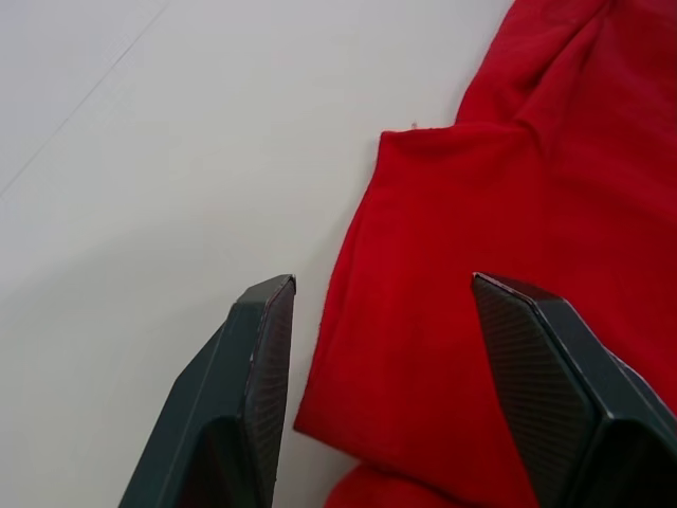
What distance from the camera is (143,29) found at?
8.67 inches

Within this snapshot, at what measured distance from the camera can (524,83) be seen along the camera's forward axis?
16.8cm

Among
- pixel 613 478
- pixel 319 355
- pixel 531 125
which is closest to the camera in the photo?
pixel 613 478

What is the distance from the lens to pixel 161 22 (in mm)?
222

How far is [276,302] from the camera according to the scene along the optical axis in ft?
0.251

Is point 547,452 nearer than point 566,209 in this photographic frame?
Yes

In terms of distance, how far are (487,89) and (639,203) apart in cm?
7.1

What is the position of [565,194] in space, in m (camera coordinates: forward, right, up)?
(0.145, 0.080, 0.021)

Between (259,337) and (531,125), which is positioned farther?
(531,125)

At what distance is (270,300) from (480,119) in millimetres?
127

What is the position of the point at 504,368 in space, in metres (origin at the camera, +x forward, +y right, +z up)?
(0.079, 0.032, -0.022)

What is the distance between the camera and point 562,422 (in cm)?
6.1

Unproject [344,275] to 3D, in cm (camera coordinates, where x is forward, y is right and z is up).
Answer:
(12.5, 0.2, -0.7)

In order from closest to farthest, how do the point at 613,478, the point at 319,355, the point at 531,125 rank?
the point at 613,478 < the point at 319,355 < the point at 531,125

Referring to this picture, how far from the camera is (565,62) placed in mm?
169

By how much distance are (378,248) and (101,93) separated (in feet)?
0.511

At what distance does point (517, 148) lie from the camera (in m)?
0.151

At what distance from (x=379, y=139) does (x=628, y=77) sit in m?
0.109

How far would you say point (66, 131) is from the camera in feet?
0.593

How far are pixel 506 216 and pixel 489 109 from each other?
0.166ft

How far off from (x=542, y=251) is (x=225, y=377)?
0.369 ft

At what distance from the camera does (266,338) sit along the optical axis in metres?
0.068
